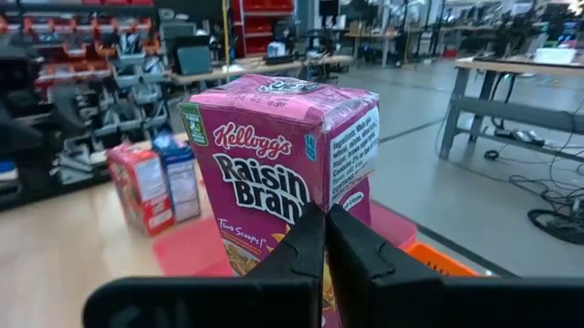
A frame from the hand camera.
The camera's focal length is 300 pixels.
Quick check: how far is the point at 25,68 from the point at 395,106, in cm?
Approximately 412.2 cm

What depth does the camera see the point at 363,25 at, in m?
Approximately 5.824 m

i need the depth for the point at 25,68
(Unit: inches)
Approximately 14.5 in

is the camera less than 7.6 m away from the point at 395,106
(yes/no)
Yes

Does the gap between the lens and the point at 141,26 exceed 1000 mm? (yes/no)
Yes

